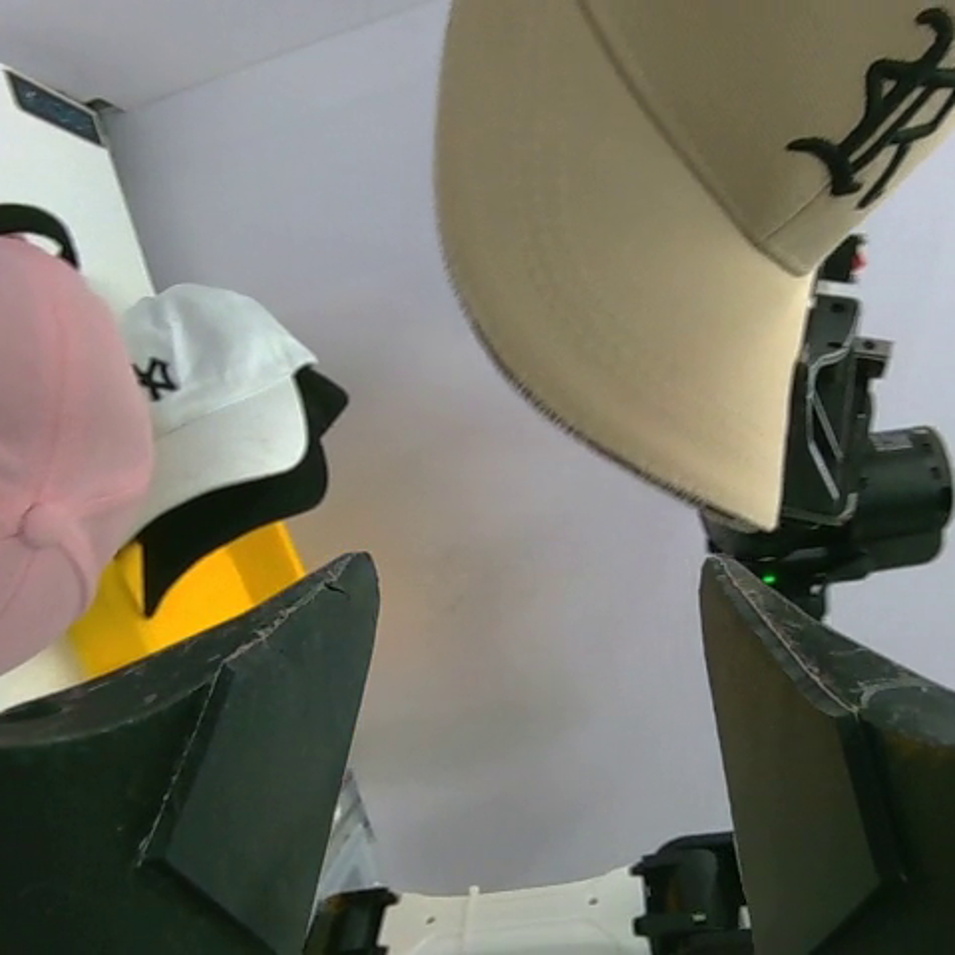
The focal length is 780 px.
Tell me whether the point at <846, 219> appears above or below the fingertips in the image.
The point at <846, 219> appears above the fingertips in the image.

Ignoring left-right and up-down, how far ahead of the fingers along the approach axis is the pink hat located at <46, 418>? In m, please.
Still 0.091 m.

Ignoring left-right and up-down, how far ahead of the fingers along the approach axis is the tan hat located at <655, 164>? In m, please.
Still 0.092 m.

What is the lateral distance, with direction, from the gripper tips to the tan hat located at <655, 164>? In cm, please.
For the tan hat located at <655, 164>: 2.6 cm right.

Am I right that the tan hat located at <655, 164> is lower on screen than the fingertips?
No.

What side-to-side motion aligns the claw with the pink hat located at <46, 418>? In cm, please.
Approximately 16.2 cm left.

